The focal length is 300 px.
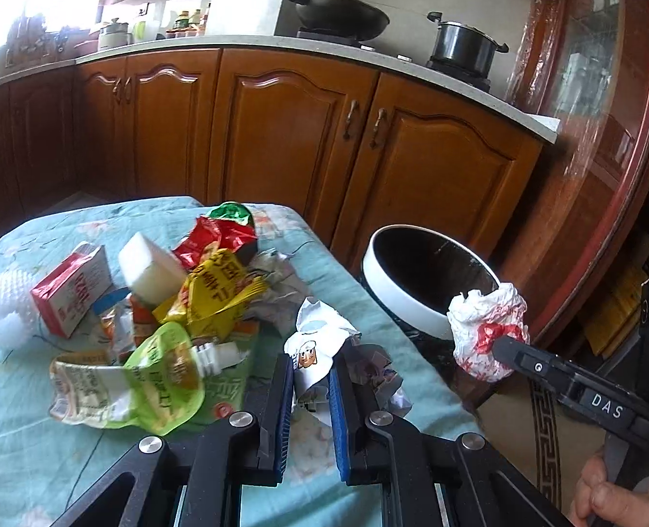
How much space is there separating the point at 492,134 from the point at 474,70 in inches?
11.44

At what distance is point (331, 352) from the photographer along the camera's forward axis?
0.11 m

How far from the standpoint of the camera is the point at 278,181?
0.85m

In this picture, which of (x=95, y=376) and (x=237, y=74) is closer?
(x=95, y=376)

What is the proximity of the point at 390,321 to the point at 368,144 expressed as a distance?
0.56 m

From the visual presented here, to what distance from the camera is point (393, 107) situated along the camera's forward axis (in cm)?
66.8

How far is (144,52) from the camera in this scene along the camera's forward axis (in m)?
0.70

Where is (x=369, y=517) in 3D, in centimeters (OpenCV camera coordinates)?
(3.2, 16.3, 14.6)

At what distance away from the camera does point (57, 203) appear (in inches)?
37.95

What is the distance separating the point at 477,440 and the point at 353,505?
0.479 feet

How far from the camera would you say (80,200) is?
1040mm

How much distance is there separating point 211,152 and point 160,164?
234 mm

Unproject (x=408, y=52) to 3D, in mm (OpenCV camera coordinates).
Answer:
(348, -862, 990)

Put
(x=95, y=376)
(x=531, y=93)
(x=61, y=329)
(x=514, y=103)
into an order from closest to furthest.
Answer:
1. (x=95, y=376)
2. (x=61, y=329)
3. (x=531, y=93)
4. (x=514, y=103)

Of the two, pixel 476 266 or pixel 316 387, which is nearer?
pixel 316 387

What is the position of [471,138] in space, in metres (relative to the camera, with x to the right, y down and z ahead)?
(0.364, -0.315, 0.651)

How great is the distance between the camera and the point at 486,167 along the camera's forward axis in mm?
675

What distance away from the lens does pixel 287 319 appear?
0.25 m

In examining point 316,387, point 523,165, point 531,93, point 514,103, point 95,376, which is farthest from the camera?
point 514,103

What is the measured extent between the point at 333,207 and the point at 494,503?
2.747 ft

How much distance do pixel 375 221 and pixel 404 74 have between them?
41.3cm

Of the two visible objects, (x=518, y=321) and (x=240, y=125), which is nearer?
(x=518, y=321)

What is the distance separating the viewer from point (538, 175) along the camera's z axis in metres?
0.67
